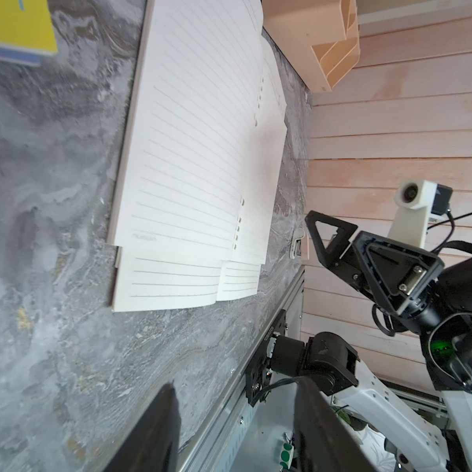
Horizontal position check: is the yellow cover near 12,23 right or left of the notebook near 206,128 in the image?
left
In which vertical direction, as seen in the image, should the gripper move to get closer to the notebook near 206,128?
up
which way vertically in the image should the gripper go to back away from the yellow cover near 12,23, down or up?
down
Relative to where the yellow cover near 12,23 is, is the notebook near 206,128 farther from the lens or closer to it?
farther
